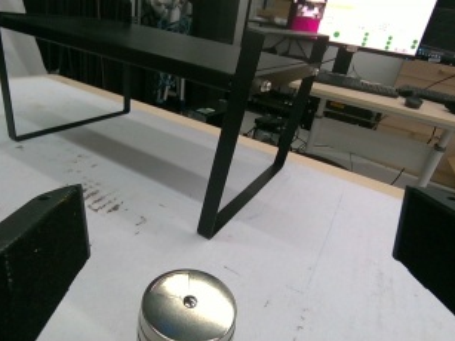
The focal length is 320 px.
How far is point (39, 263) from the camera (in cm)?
6.8
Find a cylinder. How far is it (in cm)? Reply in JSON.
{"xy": [187, 313], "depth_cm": 13.1}
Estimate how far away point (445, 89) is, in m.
2.004
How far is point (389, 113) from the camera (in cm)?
119.6
